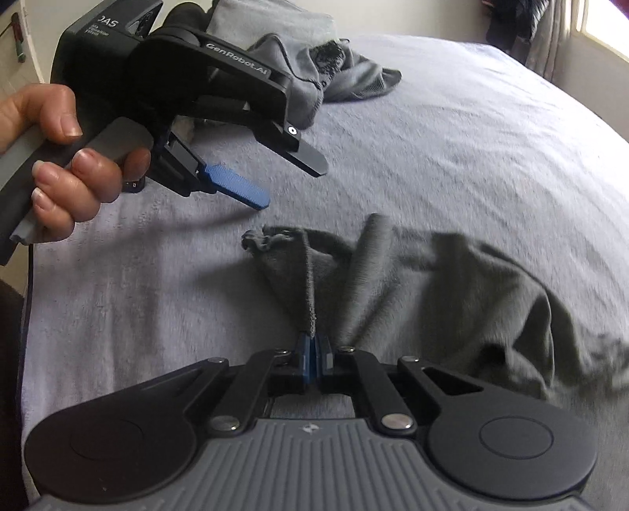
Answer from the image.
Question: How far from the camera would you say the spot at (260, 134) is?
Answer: 15.5 cm

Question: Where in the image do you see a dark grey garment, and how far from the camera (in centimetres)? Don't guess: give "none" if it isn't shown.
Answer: (425, 283), 16.5 cm

